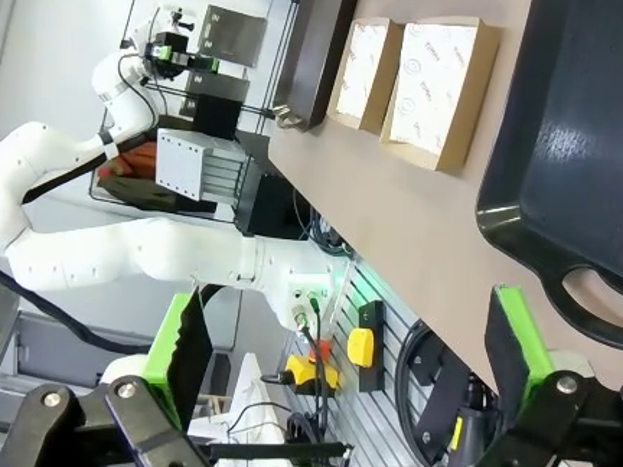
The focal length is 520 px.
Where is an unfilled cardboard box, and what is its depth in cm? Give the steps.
Location: (369, 111)
Edge pixels: (352, 127), (382, 19)
Apparent size = sqrt((382 - 352)**2 + (127 - 19)**2) = 112 px
Actual size ~ 14.7 cm
Depth = focal length * actual size / apparent size = 520 * 14.7 / 112 = 68.2 cm
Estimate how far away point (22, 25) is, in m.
3.622
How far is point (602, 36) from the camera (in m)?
0.332
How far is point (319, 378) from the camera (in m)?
0.910
